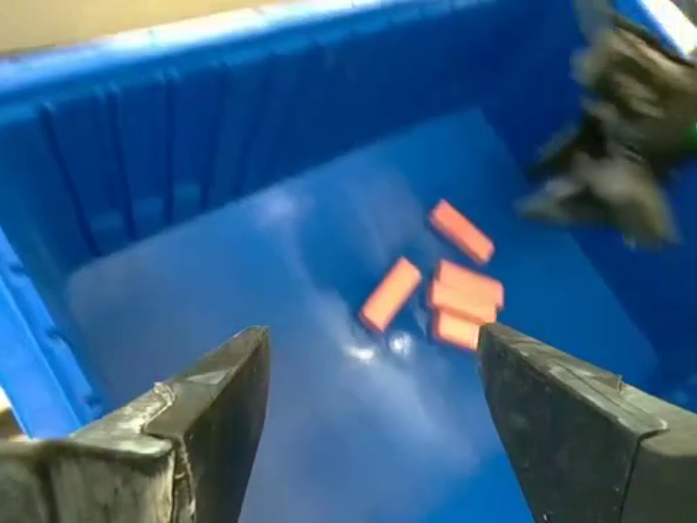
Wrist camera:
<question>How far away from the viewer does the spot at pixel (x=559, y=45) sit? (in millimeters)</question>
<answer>370 millimeters</answer>
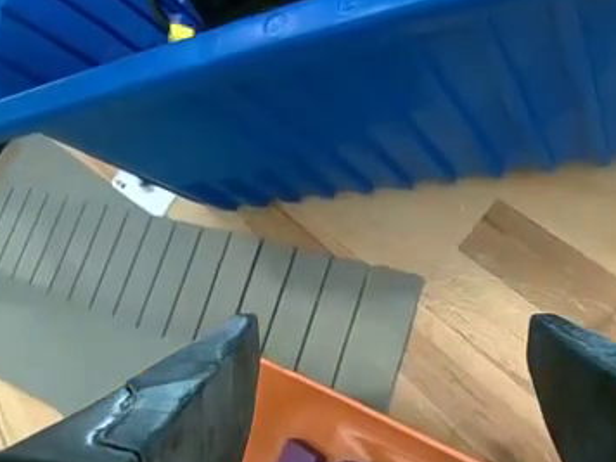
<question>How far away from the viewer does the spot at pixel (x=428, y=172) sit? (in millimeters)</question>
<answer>360 millimeters</answer>
